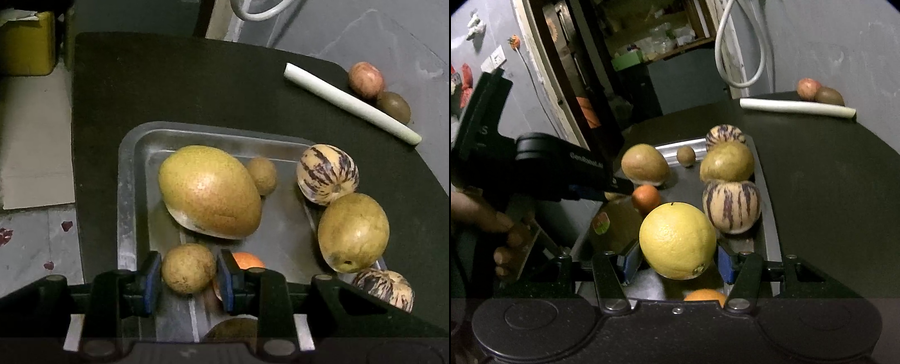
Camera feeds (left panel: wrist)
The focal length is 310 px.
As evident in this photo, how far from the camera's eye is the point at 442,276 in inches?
10.62

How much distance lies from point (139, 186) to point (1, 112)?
4.511 feet

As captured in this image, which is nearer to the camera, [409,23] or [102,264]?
[102,264]

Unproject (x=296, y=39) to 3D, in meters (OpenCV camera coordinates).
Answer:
(0.179, -0.339, 0.669)

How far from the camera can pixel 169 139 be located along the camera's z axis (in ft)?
0.824

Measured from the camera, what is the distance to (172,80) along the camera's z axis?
1.074ft

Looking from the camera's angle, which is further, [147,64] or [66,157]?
[66,157]

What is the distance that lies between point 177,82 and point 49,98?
4.157 ft

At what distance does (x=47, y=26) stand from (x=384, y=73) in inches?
56.57

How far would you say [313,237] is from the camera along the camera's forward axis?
0.807 ft

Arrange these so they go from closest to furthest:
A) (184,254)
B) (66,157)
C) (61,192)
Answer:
(184,254) < (61,192) < (66,157)

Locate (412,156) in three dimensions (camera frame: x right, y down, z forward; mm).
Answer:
(294, -40, 414)

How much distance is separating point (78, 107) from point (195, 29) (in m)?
0.695

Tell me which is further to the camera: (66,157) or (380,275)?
(66,157)

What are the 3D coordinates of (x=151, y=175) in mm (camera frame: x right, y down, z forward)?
(-56, -5, 232)

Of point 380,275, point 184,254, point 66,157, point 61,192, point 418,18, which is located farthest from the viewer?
point 66,157

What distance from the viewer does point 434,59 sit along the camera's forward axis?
1.244 feet

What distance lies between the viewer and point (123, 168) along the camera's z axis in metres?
0.212

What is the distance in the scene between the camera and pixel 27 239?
34.07 inches

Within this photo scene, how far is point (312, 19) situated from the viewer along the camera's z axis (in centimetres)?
60.9

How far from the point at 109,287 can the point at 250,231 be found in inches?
4.60

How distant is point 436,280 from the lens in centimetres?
26.3

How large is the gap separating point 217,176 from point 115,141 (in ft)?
0.367
